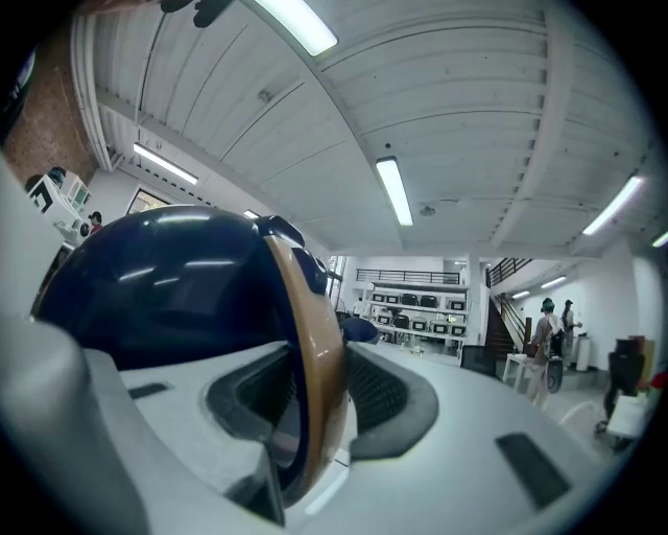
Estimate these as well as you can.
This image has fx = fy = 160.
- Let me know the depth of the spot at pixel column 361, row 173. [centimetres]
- 178.9 cm
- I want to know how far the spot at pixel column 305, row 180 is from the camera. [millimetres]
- 2106 mm
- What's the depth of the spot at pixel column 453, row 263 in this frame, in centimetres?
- 683.7 cm
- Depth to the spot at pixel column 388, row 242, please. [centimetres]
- 337.6 cm
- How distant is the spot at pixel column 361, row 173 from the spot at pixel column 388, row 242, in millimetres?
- 1960 mm
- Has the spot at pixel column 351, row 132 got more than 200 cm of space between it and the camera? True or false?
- False
